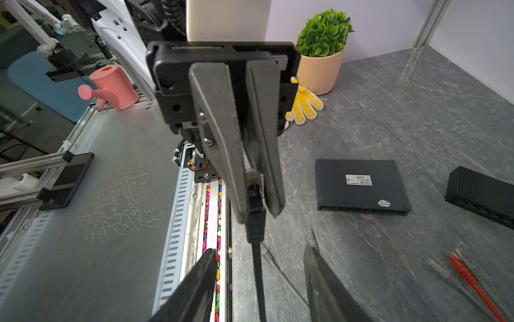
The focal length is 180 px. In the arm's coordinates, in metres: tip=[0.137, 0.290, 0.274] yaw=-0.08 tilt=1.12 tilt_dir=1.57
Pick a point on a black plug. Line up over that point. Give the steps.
Black plug: pixel (255, 223)
Where the gripper would land: (282, 287)
Error right in the picture ≈ -0.001 m
Error up in the picture ≈ 0.018 m
Picture right, in the arm's axes = (cos(yaw), sin(yaw)) = (cos(-0.08), sin(-0.08)) = (0.997, -0.080)
Picture up, in the arm's axes = (-sin(yaw), cos(yaw)) = (0.080, 0.997)
Move = error right · picture right + error up · picture up = -0.001 · (0.997, -0.080) + 0.018 · (0.080, 0.997) = (0.000, 0.018) m
Goal = tip + move = (0.137, 0.290) + (0.000, 0.018) = (0.137, 0.308) m
Length of the move = √(0.000² + 0.018²) = 0.018 m
Already lined up (within 0.02 m)? 0.018 < 0.02, so yes
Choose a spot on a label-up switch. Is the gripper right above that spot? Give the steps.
Label-up switch: pixel (361, 185)
Where the gripper would land: (282, 287)
Error right in the picture ≈ 0.170 m
Error up in the picture ≈ 0.152 m
Picture right, in the arm's axes = (cos(yaw), sin(yaw)) = (cos(-0.08), sin(-0.08)) = (0.997, -0.080)
Picture up, in the arm's axes = (-sin(yaw), cos(yaw)) = (0.080, 0.997)
Move = error right · picture right + error up · picture up = 0.170 · (0.997, -0.080) + 0.152 · (0.080, 0.997) = (0.182, 0.138) m
Goal = tip + move = (0.137, 0.290) + (0.182, 0.138) = (0.319, 0.428) m
Length of the move = √(0.182² + 0.138²) = 0.228 m
Lined up (within 0.02 m)? 0.228 ≥ 0.02, so no
